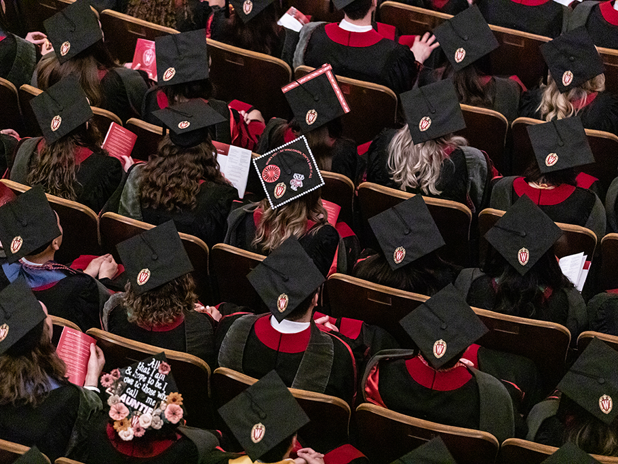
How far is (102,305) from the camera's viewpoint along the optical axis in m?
7.31

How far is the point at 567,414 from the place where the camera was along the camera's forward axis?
608 centimetres

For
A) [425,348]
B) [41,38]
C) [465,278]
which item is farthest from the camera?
[41,38]

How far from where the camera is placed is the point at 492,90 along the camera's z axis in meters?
9.51

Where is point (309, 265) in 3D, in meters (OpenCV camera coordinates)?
(0.00, 0.15, 6.73)

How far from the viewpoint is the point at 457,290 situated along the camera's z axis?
272 inches

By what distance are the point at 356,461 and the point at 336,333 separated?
2.91 feet

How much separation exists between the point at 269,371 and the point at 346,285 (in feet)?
2.89

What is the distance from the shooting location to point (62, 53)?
9.20 m

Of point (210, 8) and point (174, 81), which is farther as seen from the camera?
point (210, 8)

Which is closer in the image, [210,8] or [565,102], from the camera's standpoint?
[565,102]

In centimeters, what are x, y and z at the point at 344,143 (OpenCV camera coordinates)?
(21, -51, 882)

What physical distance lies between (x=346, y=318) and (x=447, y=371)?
118 centimetres

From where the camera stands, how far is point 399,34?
35.6ft

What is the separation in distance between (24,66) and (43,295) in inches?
139

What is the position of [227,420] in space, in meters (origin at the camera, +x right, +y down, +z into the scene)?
(-0.31, 0.71, 5.78)

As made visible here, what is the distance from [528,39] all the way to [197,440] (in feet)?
15.9

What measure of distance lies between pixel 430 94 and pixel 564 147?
902 mm

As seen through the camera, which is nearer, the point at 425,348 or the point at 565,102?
the point at 425,348

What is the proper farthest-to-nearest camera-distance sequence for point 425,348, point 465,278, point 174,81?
point 174,81 → point 465,278 → point 425,348

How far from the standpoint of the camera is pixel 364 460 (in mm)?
6277

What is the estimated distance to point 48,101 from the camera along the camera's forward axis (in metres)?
8.32

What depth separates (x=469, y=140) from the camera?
358 inches
